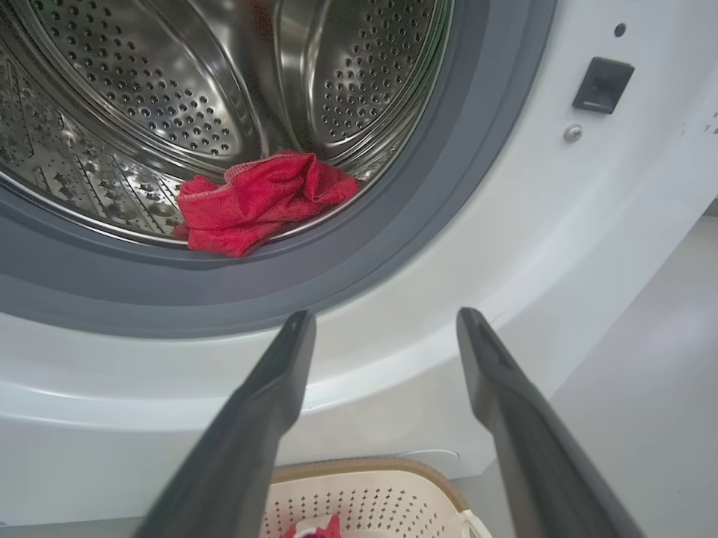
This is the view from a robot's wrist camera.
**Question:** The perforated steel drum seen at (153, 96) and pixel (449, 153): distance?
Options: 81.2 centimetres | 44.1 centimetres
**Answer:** 44.1 centimetres

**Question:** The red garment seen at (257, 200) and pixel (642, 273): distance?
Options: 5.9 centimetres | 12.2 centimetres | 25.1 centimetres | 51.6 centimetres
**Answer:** 25.1 centimetres

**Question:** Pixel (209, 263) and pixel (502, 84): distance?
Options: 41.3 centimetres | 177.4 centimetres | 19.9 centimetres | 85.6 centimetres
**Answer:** 19.9 centimetres

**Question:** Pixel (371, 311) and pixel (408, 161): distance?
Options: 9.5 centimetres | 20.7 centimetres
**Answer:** 9.5 centimetres

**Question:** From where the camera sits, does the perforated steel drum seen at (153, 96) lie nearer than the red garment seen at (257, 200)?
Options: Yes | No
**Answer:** No

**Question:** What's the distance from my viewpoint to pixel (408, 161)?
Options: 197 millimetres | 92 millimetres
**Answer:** 197 millimetres

